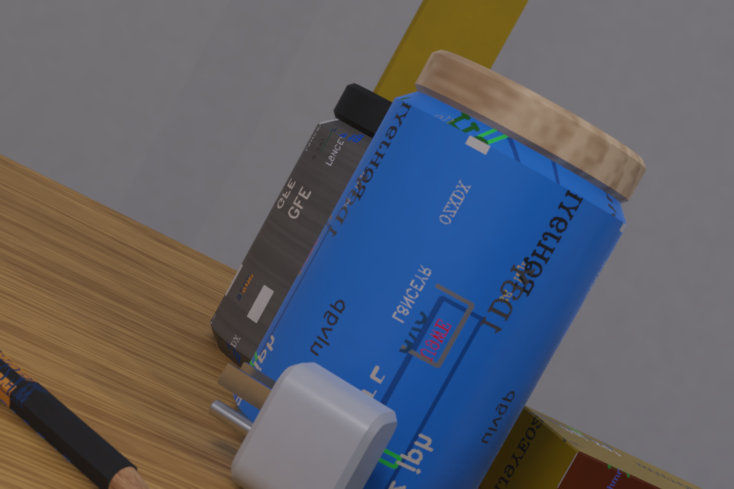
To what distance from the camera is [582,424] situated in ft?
16.699

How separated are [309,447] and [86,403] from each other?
0.203 feet

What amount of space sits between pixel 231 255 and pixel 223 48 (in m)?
0.645

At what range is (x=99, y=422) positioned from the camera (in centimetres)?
35.9

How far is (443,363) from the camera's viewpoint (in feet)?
1.315

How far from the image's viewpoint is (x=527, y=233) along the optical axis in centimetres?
39.8

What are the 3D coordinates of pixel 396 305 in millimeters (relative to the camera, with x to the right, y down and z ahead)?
(9, 18, 401)

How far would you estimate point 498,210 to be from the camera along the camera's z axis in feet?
1.301

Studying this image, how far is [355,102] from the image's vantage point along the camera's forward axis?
509mm

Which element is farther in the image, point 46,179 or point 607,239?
point 46,179

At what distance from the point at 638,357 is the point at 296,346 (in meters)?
4.822

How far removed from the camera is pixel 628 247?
4.918 m

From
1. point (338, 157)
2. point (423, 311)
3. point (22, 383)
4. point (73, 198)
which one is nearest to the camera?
point (22, 383)

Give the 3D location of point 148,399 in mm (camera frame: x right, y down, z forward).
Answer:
(-64, 46, 405)

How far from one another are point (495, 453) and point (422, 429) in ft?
0.121

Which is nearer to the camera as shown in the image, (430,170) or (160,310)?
(430,170)

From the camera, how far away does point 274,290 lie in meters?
0.504
